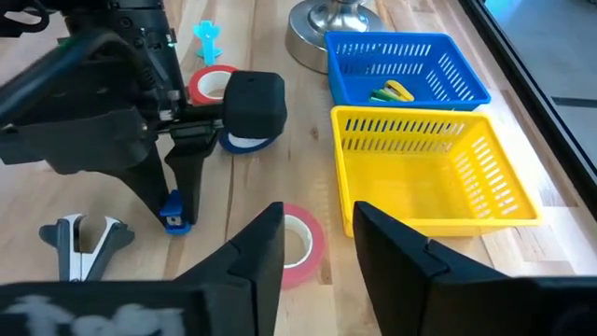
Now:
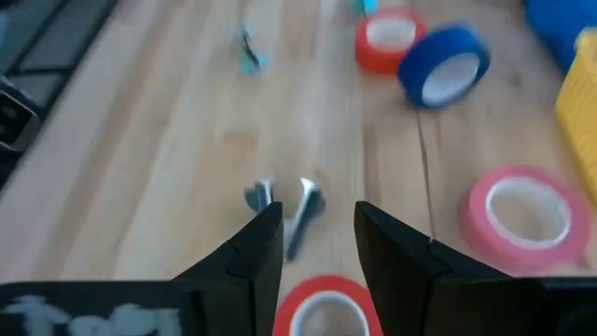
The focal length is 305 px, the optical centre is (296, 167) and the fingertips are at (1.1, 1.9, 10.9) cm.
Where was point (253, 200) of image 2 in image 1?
[51, 234]
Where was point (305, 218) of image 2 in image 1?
[106, 250]
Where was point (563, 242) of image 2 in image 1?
[304, 263]
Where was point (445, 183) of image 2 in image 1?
[242, 218]
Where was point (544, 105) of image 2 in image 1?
[328, 155]
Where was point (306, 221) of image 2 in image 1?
[109, 253]
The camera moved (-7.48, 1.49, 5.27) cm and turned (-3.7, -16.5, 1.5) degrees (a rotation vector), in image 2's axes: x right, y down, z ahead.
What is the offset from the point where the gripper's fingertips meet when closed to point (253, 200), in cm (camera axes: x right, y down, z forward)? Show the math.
Match in image 1: (51, 234)
Lens distortion: small
With the camera's turn undone = (51, 234) rotated by (3.7, 16.5, -1.5) degrees = (174, 209)
Disparity in x = 174 - 253 = -79 px
Pixels from centre = 174 - 296 = -122 px
Depth = (focal length * move right - pixels from centre * move ahead) / disparity = (305 * (-7.48) - (-122) * 5.27) / (-79) = (-2281.4 - (-642.94)) / (-79) = -1638.46 / (-79) = 20.7 cm
Right of the camera = (x - centre x) * depth / focal length = (253 - 296) * 20.7 / 305 = -2.9 cm
Down from the camera = (y - centre y) * depth / focal length = (200 - 167) * 20.7 / 305 = 2.2 cm
Offset = (right, down, depth) - fingertips = (-2.9, 2.2, 20.7) - (1.1, 1.9, 10.9) = (-4.0, 0.3, 9.8) cm
Between the fingers? no
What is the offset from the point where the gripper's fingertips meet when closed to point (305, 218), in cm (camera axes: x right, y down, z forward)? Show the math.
Match in image 1: (106, 250)
Lens distortion: small
With the camera's turn undone = (106, 250) rotated by (3.7, 16.5, -1.5) degrees = (215, 224)
Disparity in x = 215 - 305 = -90 px
Pixels from centre = 215 - 296 = -81 px
Depth = (focal length * move right - pixels from centre * move ahead) / disparity = (305 * (-7.48) - (-81) * 5.27) / (-90) = (-2281.4 - (-426.87)) / (-90) = -1854.53 / (-90) = 20.6 cm
Right of the camera = (x - centre x) * depth / focal length = (305 - 296) * 20.6 / 305 = 0.6 cm
Down from the camera = (y - centre y) * depth / focal length = (218 - 167) * 20.6 / 305 = 3.4 cm
Offset = (right, down, depth) - fingertips = (0.6, 3.4, 20.6) - (1.1, 1.9, 10.9) = (-0.5, 1.5, 9.7) cm
Between the fingers? no
